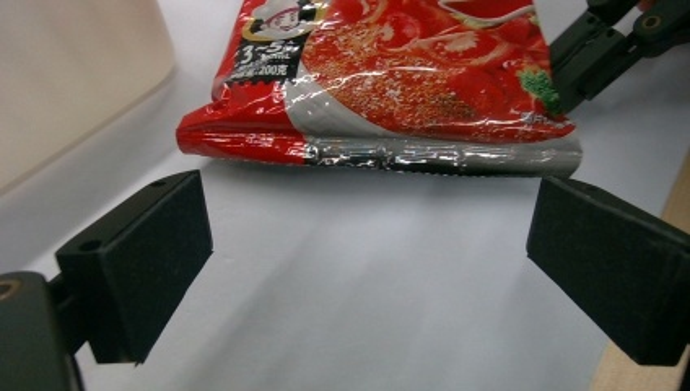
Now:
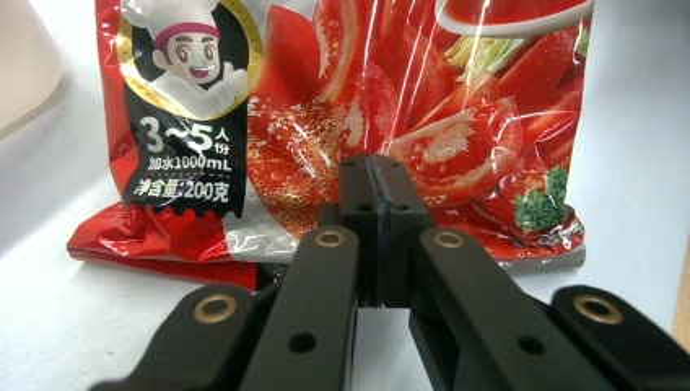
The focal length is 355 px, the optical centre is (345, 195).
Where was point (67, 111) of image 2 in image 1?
[176, 88]
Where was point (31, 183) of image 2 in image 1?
[156, 134]
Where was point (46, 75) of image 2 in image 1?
[166, 61]
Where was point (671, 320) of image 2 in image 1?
hidden
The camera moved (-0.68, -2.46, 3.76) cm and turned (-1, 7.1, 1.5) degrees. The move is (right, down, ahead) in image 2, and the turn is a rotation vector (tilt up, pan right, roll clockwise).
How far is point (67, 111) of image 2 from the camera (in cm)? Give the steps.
Match in image 1: (176, 88)
Lens distortion: small
Corrected for the turn = (176, 88) rotated by (1, -7.1, -1.5) degrees = (114, 79)
Parallax in x = 114 - 67 = 47 px
Pixels from centre = 114 - 345 = -231 px
Depth = (focal length · move right - pixels from centre · move ahead) / parallax = (355 · (-0.68) - (-231) · 3.76) / 47 = (-241.4 - (-868.56)) / 47 = 627.16 / 47 = 13.3 cm
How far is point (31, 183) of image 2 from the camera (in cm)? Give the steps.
Match in image 1: (156, 134)
Lens distortion: small
Corrected for the turn = (156, 134) rotated by (1, -7.1, -1.5) degrees = (93, 128)
Parallax in x = 93 - 31 = 62 px
Pixels from centre = 93 - 345 = -252 px
Depth = (focal length · move right - pixels from centre · move ahead) / parallax = (355 · (-0.68) - (-252) · 3.76) / 62 = (-241.4 - (-947.52)) / 62 = 706.12 / 62 = 11.4 cm
